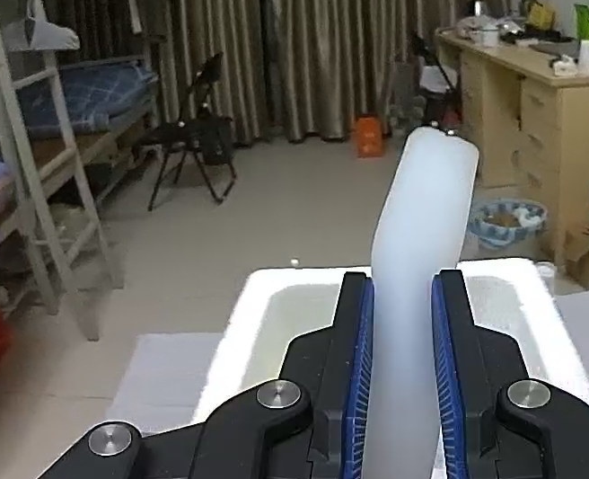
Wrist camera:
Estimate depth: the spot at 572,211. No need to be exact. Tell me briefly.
Maybe 6 feet.
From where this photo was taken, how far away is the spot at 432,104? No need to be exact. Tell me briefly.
10 feet from the camera.
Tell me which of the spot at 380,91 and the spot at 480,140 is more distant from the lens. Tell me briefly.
The spot at 380,91, by depth.
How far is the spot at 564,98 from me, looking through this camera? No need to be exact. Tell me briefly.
5 feet or so.
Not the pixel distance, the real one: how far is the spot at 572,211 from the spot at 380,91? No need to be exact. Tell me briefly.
I'd say 7 feet.
